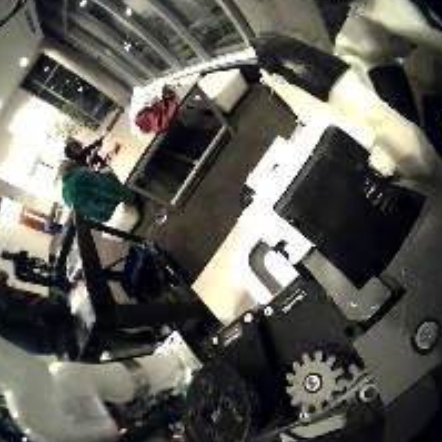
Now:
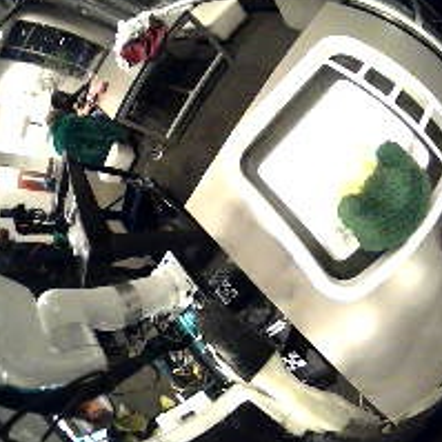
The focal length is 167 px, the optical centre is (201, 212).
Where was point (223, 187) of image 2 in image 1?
[228, 275]
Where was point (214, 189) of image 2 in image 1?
[220, 275]
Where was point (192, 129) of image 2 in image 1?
[195, 198]
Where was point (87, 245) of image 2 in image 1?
[92, 313]
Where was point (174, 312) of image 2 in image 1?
[178, 387]
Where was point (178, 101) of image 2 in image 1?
[184, 169]
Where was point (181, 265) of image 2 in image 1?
[187, 345]
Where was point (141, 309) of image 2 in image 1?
[148, 386]
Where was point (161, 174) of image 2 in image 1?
[163, 238]
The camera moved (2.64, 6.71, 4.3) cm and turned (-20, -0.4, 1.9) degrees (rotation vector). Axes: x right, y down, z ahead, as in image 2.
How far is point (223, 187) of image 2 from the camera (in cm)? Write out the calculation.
Match in image 1: (228, 275)
Lens distortion: small
Corrected for the turn = (228, 275) rotated by (20, 0.4, -1.9) degrees = (228, 213)
Parallax in y = 213 - 187 = 26 px
Pixels from centre = 213 - 212 = 1 px
Depth = (focal length × move down - pixels from centre × move ahead) / parallax = (167 × 6.71 - 1 × 4.3) / 26 = (1120.57 - 4.3) / 26 = 1116.27 / 26 = 42.9 cm
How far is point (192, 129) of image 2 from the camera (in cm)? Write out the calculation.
Match in image 1: (195, 198)
Lens distortion: too large to triangulate
Estimated depth ≈ 139.1 cm
